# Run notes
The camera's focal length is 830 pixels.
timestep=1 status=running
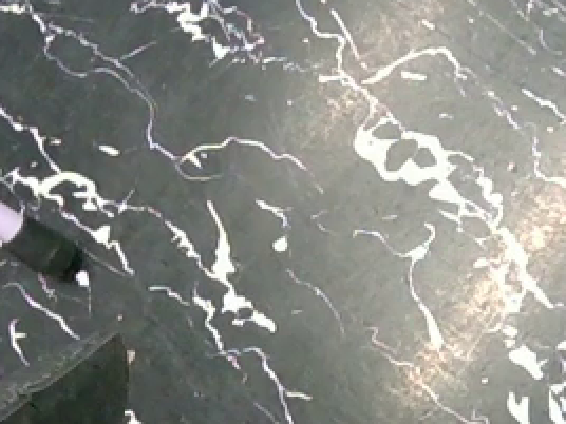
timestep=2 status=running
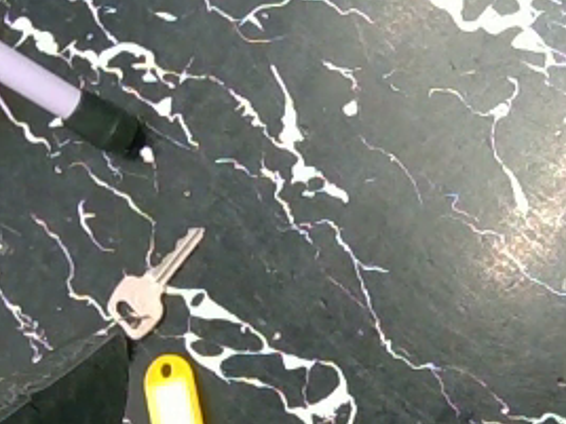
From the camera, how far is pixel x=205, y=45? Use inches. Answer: 13.9 inches.
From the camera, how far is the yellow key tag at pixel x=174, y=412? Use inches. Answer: 13.0 inches.
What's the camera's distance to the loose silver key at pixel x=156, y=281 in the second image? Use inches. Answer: 13.6 inches.
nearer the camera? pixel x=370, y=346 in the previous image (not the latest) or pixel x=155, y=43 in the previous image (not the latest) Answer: Pixel x=370, y=346 in the previous image (not the latest).
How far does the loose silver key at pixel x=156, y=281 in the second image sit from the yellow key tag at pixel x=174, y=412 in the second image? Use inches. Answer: 2.1 inches.
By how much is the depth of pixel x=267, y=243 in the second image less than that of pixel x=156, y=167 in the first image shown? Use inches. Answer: 1.9 inches.
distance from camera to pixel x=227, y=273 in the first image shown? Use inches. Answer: 13.9 inches.
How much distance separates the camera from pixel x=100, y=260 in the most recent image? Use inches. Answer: 14.1 inches.
